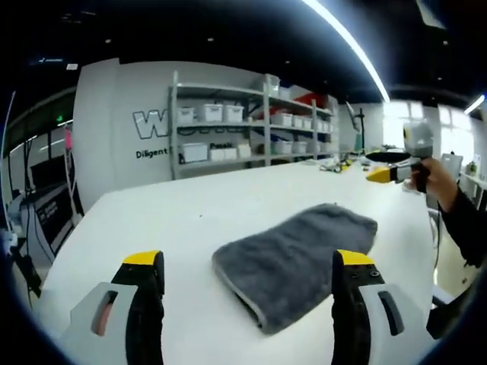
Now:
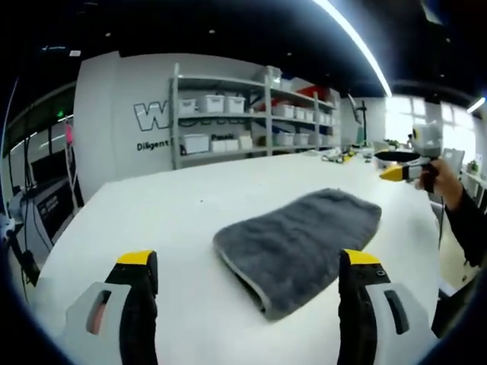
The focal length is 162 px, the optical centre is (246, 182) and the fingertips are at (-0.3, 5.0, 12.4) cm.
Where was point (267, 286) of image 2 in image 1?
[263, 305]
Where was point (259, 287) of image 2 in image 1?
[256, 305]
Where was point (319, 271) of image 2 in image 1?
[312, 290]
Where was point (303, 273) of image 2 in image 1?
[297, 292]
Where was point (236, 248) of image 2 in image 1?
[234, 267]
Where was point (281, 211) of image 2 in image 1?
[278, 228]
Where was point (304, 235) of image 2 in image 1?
[300, 253]
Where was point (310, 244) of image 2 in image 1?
[305, 263]
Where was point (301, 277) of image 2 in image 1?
[296, 297]
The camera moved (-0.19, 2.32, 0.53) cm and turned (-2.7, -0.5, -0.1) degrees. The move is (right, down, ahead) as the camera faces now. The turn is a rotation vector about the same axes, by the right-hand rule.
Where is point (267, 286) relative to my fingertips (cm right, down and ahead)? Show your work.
In image 1: (263, 305)
Lens distortion: too large to triangulate
Depth by eye ~ 15.1 cm
Right of the camera ~ 2.4 cm
Down from the camera ~ 11.5 cm
Offset = (right, down, depth) - fingertips = (2.4, 11.5, 15.1) - (-0.3, 5.0, 12.4) = (2.7, 6.5, 2.7) cm
Would the fingertips close on that exact spot? no
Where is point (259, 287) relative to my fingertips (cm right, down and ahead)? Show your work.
In image 1: (256, 305)
Lens distortion: too large to triangulate
Depth by eye ~ 15.0 cm
Right of the camera ~ 1.4 cm
Down from the camera ~ 11.5 cm
Offset = (right, down, depth) - fingertips = (1.4, 11.5, 15.0) - (-0.3, 5.0, 12.4) = (1.7, 6.5, 2.6) cm
Would the fingertips close on that exact spot? no
